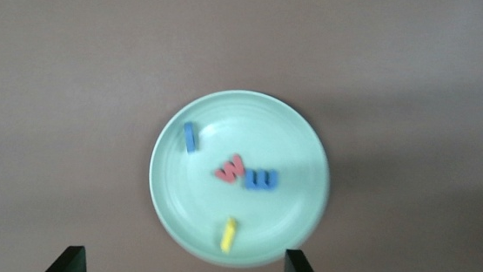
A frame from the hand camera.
Side to side, the width of the green plate is about 0.201 meters.
The z-distance from the camera to the green plate is 0.388 meters.
